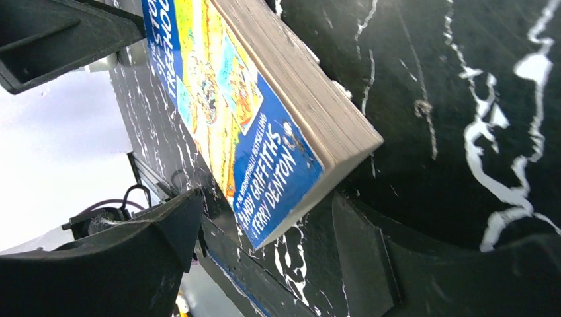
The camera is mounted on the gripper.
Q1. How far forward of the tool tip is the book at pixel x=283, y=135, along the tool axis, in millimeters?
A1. Roughly 6 millimeters

